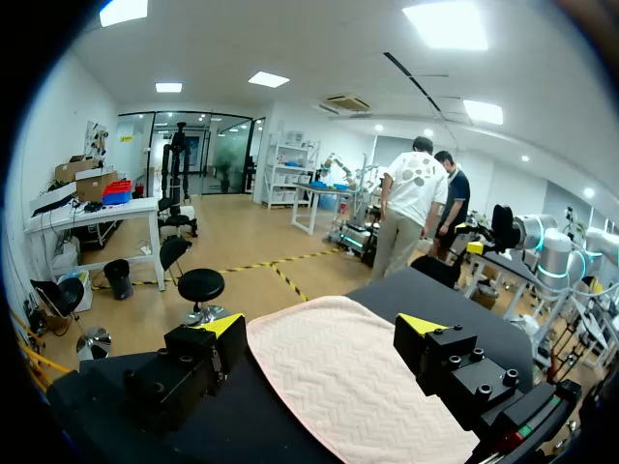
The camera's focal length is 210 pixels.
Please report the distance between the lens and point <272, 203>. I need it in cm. 391.2
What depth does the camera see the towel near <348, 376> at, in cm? 32.1
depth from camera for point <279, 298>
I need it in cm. 159.7
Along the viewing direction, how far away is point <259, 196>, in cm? 404.2
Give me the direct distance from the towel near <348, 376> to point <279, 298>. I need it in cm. 134.7
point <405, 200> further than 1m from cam yes
